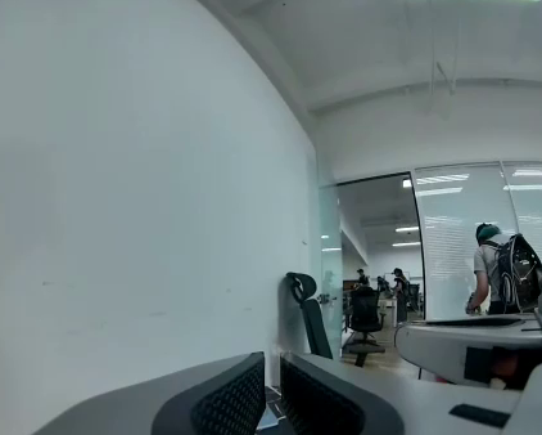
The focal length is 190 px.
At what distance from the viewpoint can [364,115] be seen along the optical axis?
8.026 feet

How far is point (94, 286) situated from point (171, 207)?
0.30m

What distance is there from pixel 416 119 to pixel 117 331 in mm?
3209

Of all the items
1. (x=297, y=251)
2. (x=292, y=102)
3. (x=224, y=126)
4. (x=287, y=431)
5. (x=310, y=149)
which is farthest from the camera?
(x=292, y=102)

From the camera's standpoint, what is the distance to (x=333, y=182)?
7.681ft

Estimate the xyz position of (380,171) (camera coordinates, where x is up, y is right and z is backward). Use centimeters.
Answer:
(58.3, 130.2, -216.0)

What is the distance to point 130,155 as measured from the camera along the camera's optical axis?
0.46 m

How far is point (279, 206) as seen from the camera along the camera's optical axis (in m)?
1.16

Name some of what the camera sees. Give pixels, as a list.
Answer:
- backpack [501,265]

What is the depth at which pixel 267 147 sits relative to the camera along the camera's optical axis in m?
1.16

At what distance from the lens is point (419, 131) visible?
201.9 cm

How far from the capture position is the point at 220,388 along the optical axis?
0.06 m

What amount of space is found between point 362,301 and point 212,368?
12.213ft

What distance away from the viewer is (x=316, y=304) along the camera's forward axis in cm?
115.8

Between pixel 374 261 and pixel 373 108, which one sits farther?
pixel 374 261

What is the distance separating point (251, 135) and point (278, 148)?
0.30m

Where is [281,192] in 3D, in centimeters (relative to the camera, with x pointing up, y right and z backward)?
(15.9, 6.8, -122.4)

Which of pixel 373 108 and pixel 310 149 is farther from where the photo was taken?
pixel 373 108
